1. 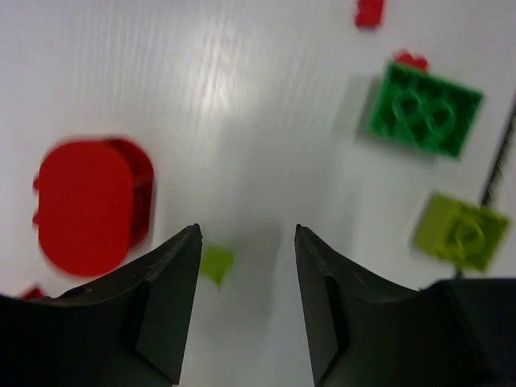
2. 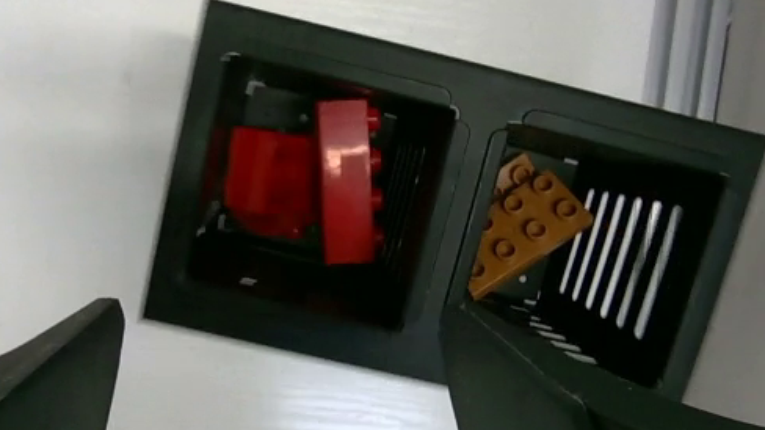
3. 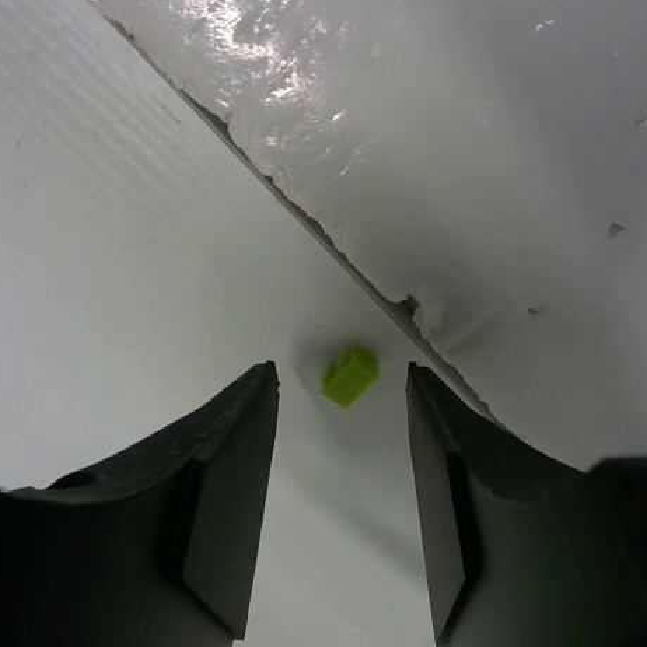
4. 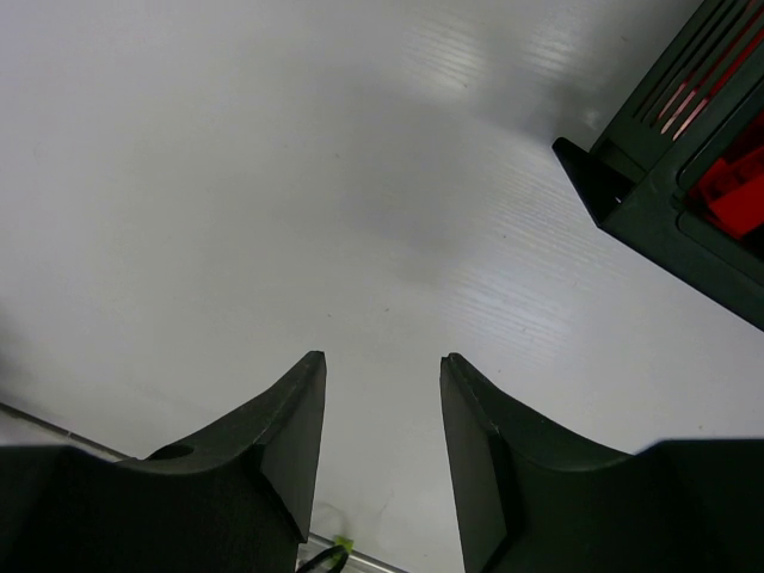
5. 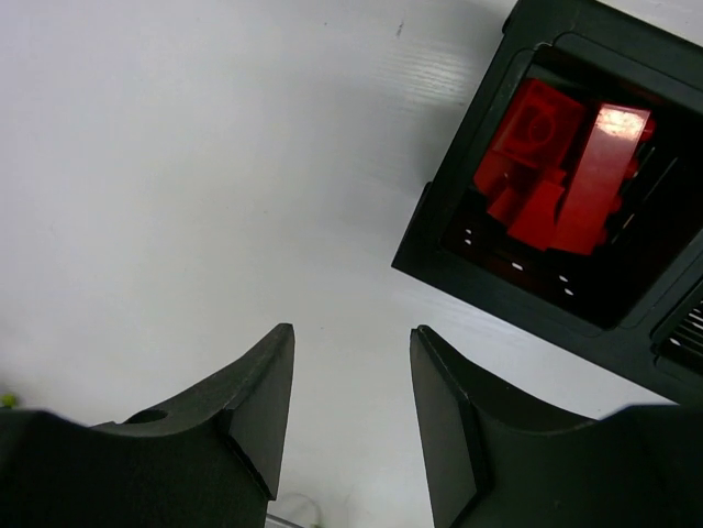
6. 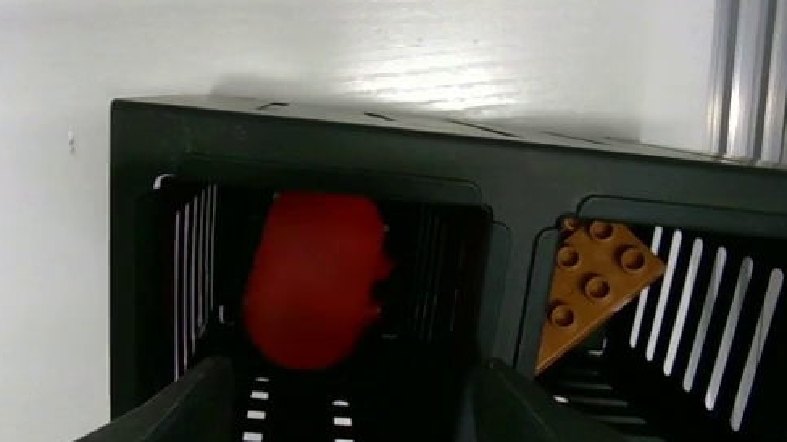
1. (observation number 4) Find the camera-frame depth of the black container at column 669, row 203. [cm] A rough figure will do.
about 13 cm
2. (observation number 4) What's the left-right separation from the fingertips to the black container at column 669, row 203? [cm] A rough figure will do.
right: 8 cm
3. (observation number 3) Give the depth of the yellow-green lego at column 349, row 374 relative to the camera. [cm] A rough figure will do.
about 16 cm
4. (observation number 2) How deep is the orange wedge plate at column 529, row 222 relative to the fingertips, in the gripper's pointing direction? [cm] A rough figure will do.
about 10 cm
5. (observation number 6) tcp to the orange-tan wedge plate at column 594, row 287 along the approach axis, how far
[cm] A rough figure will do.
about 7 cm
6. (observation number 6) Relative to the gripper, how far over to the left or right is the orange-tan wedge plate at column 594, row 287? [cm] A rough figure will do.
right: 9 cm
